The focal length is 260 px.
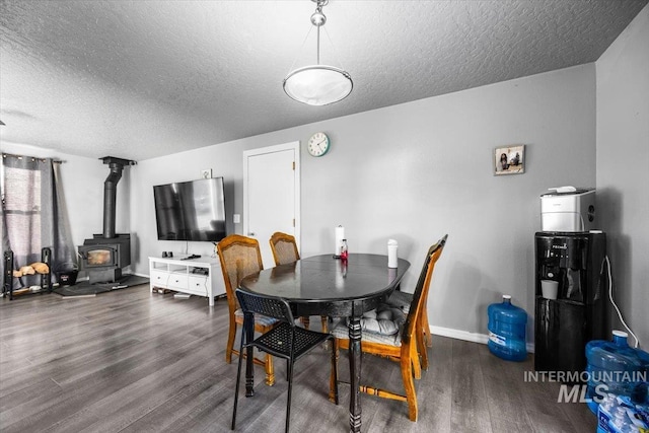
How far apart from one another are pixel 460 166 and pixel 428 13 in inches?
55.8

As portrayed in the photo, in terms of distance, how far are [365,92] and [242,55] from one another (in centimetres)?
120

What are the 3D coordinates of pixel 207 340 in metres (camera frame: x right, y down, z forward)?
(-1.13, 1.19, 2.51)

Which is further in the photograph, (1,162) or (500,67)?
(1,162)

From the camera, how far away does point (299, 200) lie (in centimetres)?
344

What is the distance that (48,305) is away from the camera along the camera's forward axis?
358cm

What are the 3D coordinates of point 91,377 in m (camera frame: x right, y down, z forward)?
(-1.71, 1.19, 1.91)

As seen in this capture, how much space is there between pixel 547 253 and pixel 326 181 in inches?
87.7

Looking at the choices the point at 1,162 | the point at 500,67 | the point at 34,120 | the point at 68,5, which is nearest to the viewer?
the point at 68,5

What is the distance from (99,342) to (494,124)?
4.25m

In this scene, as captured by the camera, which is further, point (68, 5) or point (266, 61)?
point (266, 61)

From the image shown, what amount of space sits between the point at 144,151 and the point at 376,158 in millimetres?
4153

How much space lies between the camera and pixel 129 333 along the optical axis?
2.68 metres

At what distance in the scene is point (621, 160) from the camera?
178 cm

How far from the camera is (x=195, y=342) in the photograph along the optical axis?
2.47 m

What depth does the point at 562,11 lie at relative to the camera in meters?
1.58

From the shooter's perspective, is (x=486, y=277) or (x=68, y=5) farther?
(x=486, y=277)

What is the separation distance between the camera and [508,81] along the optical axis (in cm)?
237

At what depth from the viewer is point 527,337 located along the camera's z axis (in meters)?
2.30

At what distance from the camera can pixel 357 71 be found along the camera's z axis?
2.21 m

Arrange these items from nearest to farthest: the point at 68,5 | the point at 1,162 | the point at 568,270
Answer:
the point at 68,5 < the point at 568,270 < the point at 1,162

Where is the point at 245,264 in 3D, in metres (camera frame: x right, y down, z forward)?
(-0.67, 0.40, 2.21)

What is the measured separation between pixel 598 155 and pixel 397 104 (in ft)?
5.75
